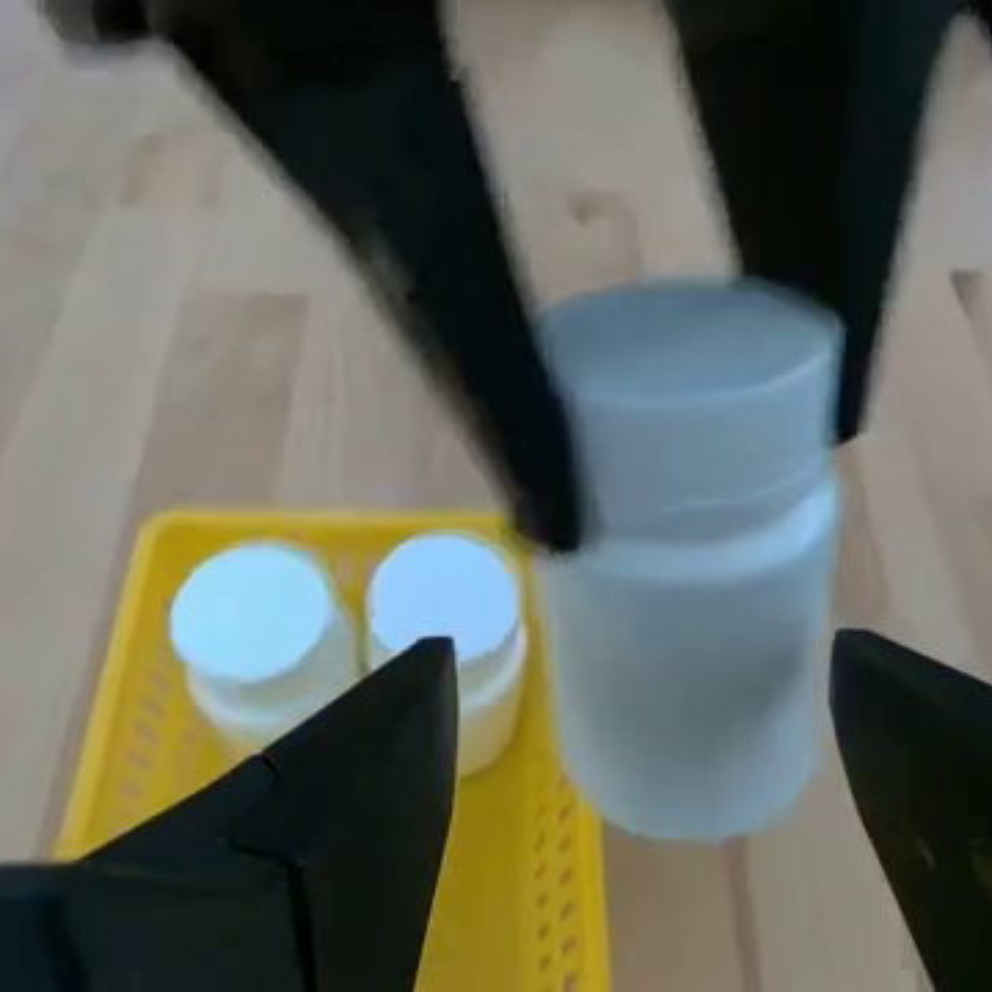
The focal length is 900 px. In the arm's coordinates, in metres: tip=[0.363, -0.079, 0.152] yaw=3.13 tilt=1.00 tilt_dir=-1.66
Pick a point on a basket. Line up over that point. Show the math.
Basket: at (513, 935)
Going straight down, the gripper lands at: (638, 661)
Offset right in the image ≈ -0.002 m
Offset up in the image ≈ 0.000 m
Image right, in the arm's axes = (cos(yaw), sin(yaw)) = (cos(3.13), sin(3.13)) = (-1.000, 0.012)
Image up, in the arm's axes = (-sin(yaw), cos(yaw)) = (-0.012, -1.000)
Move = offset right * image right + offset up * image up = -0.002 * (-1.000, 0.012) + 0.000 * (-0.012, -1.000) = (0.002, 0.000) m
Goal = tip + move = (0.363, -0.079) + (0.002, 0.000) = (0.365, -0.079) m
Distance to move = sqrt(0.002^2 + 0.000^2) = 0.002 m
Already lined up (within 0.02 m)? 0.002 < 0.02, so yes
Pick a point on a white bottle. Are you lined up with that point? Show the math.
White bottle: at (698, 362)
Going straight down, the gripper lands at: (638, 661)
Offset right in the image ≈ 0.002 m
Offset up in the image ≈ 0.020 m
Image right, in the arm's axes = (cos(yaw), sin(yaw)) = (cos(3.13), sin(3.13)) = (-1.000, 0.012)
Image up, in the arm's axes = (-sin(yaw), cos(yaw)) = (-0.012, -1.000)
Move = offset right * image right + offset up * image up = 0.002 * (-1.000, 0.012) + 0.020 * (-0.012, -1.000) = (-0.002, -0.020) m
Goal = tip + move = (0.363, -0.079) + (-0.002, -0.020) = (0.361, -0.099) m
Distance to move = sqrt((-0.002)^2 + (-0.020)^2) = 0.02010 m
Lined up (within 0.02 m)? 0.02010 >= 0.02, so no
